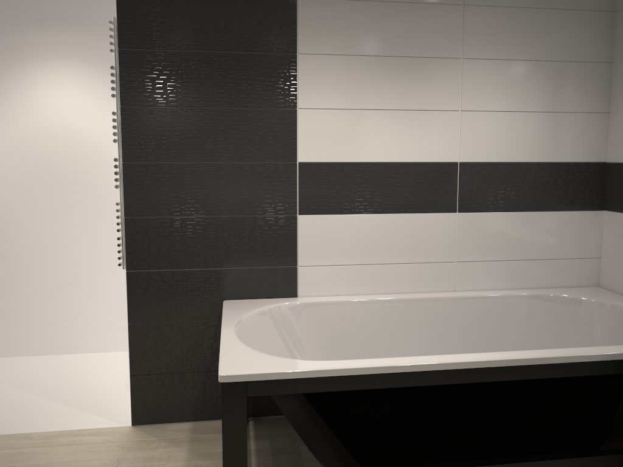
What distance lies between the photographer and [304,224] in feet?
9.48

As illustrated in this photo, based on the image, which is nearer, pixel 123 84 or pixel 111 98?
pixel 123 84

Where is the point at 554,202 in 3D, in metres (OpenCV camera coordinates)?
(1.39, -0.07, 3.09)

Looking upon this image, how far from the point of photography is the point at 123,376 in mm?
3561

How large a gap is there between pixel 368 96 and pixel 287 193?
67 centimetres

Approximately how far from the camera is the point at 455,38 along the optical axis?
2902mm

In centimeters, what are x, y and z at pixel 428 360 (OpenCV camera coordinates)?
(44, 54, 202)

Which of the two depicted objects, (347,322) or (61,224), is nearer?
(347,322)

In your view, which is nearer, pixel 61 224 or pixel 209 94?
pixel 209 94

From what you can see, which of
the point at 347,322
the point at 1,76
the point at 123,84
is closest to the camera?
the point at 123,84

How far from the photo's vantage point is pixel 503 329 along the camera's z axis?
9.85ft

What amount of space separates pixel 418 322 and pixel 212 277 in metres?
1.14

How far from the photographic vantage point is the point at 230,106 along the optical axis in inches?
109

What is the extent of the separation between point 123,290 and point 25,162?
1134mm

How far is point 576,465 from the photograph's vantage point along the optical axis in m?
2.14

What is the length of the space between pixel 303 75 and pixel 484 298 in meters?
1.57

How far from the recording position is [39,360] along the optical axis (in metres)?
3.84

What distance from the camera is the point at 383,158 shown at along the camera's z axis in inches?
115

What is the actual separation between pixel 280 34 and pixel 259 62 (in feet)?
0.59

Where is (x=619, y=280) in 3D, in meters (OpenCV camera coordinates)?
(1.72, 0.36, 3.01)

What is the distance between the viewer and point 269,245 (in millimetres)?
2876

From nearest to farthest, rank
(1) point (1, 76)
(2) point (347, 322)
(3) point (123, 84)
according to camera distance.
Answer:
(3) point (123, 84)
(2) point (347, 322)
(1) point (1, 76)

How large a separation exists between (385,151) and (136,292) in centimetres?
151
